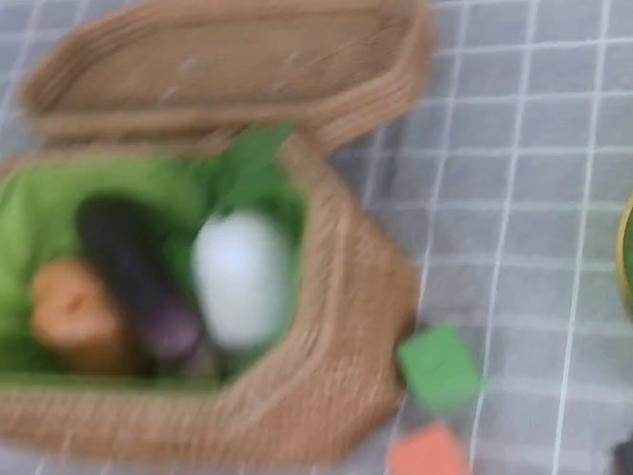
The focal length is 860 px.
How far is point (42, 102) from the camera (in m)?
0.572
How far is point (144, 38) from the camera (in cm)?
60.6
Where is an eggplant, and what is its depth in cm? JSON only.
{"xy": [119, 229], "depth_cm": 48.2}
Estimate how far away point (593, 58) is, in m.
0.568
